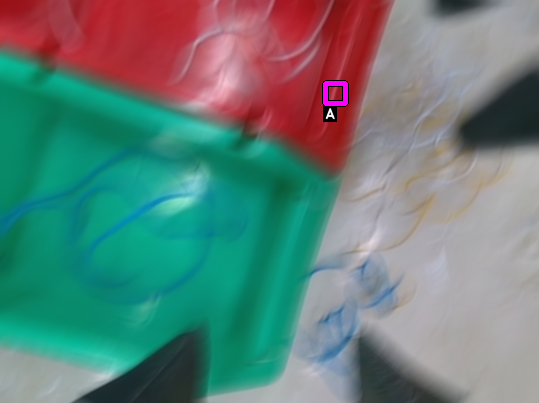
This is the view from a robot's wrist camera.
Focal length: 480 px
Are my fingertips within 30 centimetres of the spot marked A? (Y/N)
Y
